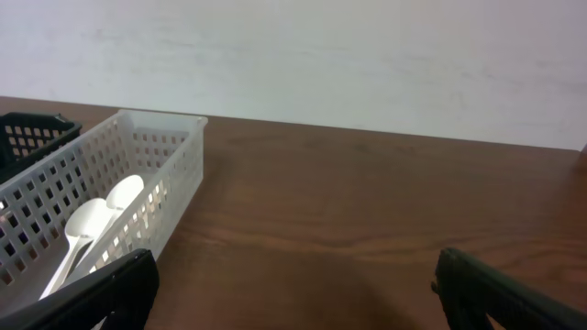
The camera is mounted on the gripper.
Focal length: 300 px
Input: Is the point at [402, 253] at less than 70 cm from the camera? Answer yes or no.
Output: yes
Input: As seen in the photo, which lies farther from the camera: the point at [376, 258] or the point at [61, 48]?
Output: point at [61, 48]
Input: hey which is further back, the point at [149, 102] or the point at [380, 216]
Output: point at [149, 102]
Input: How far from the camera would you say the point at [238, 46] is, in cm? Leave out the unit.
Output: 55.0
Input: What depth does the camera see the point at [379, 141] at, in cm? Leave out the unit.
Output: 57.4
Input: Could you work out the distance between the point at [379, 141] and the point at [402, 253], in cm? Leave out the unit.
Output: 28.7
